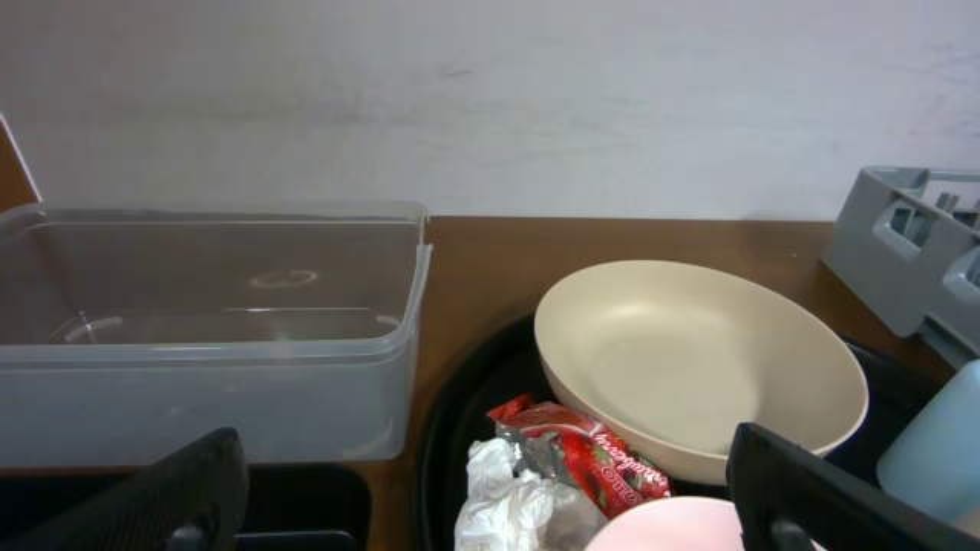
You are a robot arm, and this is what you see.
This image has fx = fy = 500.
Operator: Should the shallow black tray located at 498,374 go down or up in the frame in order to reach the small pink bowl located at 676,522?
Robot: down
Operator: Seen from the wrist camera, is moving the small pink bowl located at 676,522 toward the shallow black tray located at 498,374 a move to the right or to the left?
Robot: left
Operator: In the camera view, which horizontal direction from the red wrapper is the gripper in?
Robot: left
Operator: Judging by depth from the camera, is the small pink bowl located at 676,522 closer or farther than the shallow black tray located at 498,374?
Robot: closer
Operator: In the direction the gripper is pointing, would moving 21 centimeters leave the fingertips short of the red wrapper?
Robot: no
